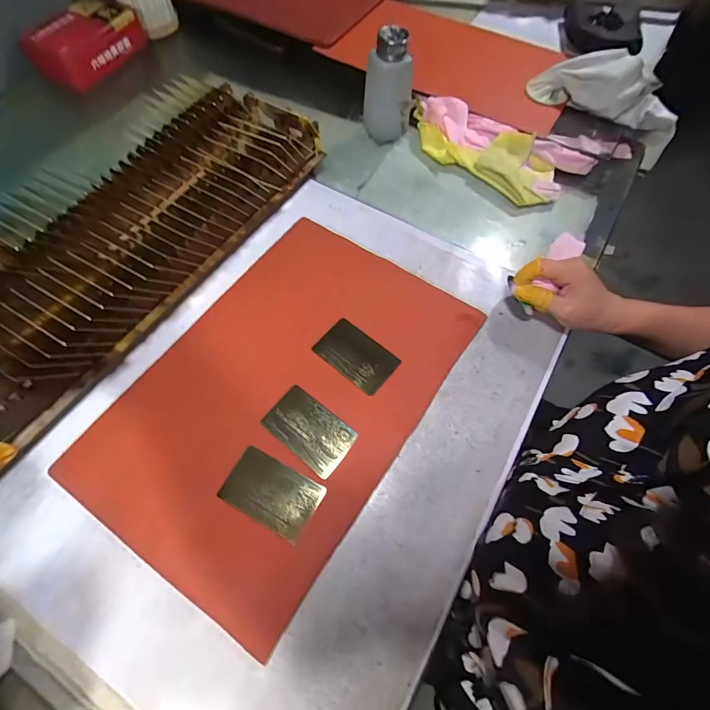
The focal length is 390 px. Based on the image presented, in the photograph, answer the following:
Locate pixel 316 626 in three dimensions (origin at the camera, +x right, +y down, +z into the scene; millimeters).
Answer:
(-31, 222, 316)

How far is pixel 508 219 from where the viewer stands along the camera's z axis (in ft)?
1.701

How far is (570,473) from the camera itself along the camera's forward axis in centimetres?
23.5

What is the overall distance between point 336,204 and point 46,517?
467 mm

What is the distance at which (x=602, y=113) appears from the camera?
1.806 ft

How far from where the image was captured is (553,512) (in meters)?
0.210

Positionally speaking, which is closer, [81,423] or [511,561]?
[511,561]

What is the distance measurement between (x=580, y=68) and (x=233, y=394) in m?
0.630

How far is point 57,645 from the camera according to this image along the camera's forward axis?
30.8cm

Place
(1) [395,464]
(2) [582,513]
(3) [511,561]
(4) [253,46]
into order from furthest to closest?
(4) [253,46] → (1) [395,464] → (3) [511,561] → (2) [582,513]

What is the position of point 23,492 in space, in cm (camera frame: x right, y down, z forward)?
(-30.6, 12.7, 35.7)

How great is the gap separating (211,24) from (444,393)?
77.2 centimetres

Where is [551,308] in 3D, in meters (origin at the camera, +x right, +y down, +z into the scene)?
(0.204, -0.049, 0.403)

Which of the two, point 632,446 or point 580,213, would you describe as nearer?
point 632,446

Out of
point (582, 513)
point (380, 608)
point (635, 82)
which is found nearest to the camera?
point (582, 513)

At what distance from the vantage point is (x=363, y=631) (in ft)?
1.029

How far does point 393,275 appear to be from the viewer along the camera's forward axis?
455mm

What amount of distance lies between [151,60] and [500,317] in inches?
30.79

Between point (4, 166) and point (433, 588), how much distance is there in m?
0.818

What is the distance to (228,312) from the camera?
0.430m

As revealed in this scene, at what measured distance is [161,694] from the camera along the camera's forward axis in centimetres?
29.5

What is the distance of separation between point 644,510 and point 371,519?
21.9 centimetres

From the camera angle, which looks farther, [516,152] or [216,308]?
[516,152]
